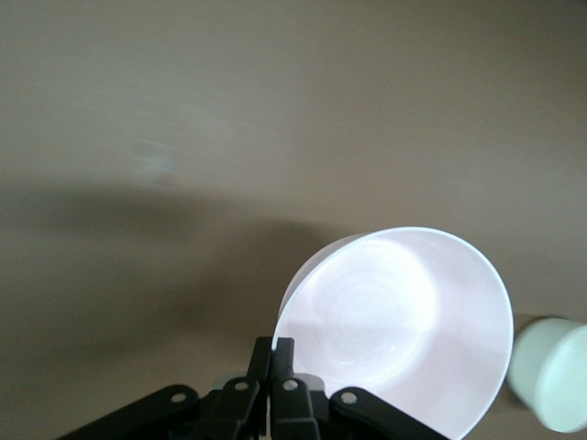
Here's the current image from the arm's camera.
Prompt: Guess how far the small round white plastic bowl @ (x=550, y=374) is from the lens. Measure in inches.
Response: 14.3 in.

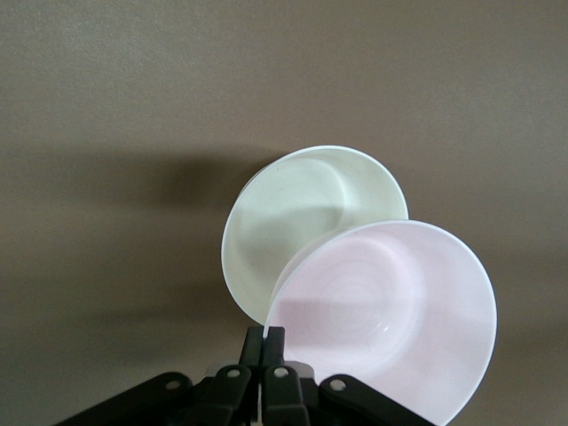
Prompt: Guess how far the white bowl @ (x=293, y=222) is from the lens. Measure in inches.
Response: 9.7 in.

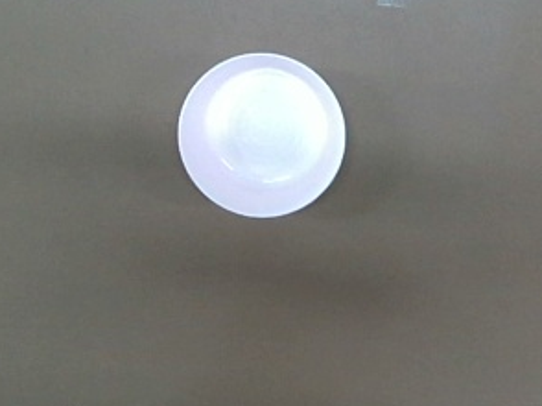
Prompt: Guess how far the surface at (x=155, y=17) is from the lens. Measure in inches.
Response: 21.9 in.

